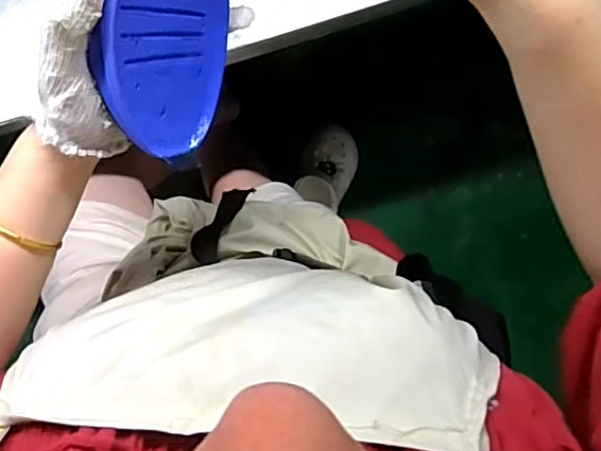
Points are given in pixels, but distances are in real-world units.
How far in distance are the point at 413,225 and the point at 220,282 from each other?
1013 mm

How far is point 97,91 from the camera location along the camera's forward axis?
0.316m

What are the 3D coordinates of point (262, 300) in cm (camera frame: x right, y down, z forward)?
(-2.2, 3.8, 32.6)

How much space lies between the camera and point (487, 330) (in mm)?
403

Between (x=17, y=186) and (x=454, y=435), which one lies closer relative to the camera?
(x=454, y=435)

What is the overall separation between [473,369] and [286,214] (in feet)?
0.899

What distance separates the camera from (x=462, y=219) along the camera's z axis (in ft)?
4.406

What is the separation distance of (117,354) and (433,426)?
14.2cm

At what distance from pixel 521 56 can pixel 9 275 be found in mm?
309

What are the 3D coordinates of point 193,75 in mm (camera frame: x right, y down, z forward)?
(-69, -95, 366)

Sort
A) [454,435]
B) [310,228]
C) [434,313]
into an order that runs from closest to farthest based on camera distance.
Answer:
[454,435]
[434,313]
[310,228]

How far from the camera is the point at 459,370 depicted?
283mm

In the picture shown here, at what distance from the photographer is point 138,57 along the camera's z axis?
1.062ft

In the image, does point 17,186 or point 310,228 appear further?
point 310,228

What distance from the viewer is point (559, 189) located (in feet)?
1.140

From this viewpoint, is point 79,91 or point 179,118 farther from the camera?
point 179,118

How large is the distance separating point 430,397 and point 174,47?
23.1cm

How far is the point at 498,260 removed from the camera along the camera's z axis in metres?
1.318

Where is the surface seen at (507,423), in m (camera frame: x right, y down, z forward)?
(0.078, 0.076, 0.261)

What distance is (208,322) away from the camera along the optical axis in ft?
0.999

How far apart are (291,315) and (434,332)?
0.066 meters

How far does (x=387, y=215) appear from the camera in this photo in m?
1.365

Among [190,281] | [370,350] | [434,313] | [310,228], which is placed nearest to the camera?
[370,350]
